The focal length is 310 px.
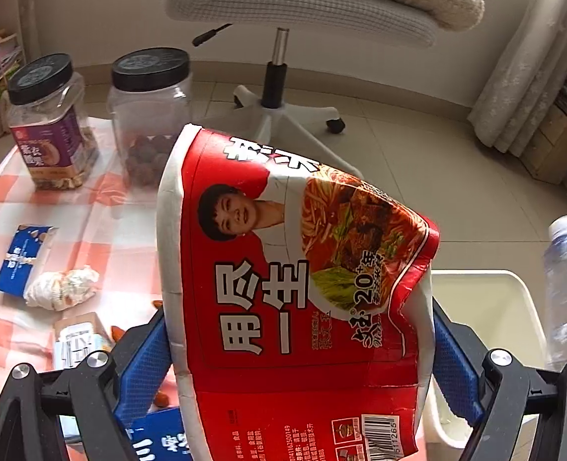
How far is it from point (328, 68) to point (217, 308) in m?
1.252

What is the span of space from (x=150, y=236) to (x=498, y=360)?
338 millimetres

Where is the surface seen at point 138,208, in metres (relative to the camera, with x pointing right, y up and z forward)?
(-0.178, 0.025, 0.346)

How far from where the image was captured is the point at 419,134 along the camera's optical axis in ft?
3.622

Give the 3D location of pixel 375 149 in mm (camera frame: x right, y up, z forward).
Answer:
(310, 270, 973)

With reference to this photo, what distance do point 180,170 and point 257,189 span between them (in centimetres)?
2.3

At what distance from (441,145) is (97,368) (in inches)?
50.60

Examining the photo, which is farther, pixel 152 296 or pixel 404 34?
pixel 404 34

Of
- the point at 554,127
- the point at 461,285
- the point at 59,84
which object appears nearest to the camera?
the point at 59,84

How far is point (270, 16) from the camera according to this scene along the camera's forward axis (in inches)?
12.77

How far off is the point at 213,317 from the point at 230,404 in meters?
0.032

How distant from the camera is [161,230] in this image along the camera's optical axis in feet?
0.278

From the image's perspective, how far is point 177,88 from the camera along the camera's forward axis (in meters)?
0.292

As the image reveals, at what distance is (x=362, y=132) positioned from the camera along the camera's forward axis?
3.378ft

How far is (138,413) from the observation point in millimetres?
69

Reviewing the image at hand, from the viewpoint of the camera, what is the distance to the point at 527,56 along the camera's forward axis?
755mm

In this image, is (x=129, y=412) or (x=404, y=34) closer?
(x=129, y=412)

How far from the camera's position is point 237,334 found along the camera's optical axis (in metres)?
0.090

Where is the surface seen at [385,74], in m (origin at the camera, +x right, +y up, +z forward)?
(0.434, 0.663, 1.137)

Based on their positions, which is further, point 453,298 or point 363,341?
point 453,298

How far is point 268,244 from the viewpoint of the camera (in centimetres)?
8.8

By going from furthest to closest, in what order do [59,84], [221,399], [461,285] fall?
[461,285] > [59,84] > [221,399]

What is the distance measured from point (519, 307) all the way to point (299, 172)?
0.462 meters
